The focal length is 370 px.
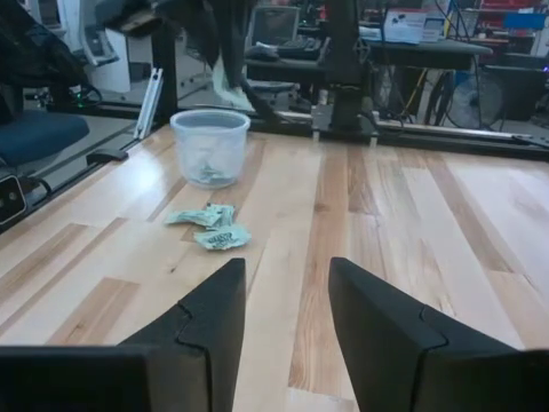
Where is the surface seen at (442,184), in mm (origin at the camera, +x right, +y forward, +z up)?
(247, 561, 31)

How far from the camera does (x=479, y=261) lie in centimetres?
38.8

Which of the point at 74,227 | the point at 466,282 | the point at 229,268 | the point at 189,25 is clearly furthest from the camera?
the point at 74,227

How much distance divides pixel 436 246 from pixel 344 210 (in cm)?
11.3

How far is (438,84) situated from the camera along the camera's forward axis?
4.939 feet

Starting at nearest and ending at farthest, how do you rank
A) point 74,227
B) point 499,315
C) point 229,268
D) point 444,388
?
1. point 444,388
2. point 229,268
3. point 499,315
4. point 74,227

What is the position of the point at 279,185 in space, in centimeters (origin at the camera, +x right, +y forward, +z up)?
(0.6, 51.8, 2.8)

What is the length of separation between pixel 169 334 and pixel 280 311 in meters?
0.25

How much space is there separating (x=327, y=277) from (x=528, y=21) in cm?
414.6

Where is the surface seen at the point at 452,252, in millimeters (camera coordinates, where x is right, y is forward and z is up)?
(187, 400, -49)

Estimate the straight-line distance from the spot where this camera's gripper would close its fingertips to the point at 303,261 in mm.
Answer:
260

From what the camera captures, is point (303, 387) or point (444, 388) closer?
point (444, 388)

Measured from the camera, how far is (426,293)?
0.34 m

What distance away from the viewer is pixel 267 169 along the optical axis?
56.5 centimetres

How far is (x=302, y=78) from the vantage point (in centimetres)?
118.5

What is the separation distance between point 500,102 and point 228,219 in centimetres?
390.2

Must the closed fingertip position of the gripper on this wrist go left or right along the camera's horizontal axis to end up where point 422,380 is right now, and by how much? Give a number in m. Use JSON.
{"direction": "right", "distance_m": 0.020}

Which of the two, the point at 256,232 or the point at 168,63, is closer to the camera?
the point at 256,232

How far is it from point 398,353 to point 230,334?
32mm

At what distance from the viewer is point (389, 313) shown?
7.2 cm

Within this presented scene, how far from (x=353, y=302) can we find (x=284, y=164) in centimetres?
50.9

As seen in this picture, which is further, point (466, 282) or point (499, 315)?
point (466, 282)

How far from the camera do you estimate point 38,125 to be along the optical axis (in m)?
1.46

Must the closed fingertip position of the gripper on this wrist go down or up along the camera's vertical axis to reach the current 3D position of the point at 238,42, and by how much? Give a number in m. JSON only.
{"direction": "up", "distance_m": 0.144}

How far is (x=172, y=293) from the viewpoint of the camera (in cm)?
31.0

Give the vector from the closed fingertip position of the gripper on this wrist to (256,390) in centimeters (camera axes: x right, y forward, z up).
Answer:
(-1.6, 12.8, -10.0)

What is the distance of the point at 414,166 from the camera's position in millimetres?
621
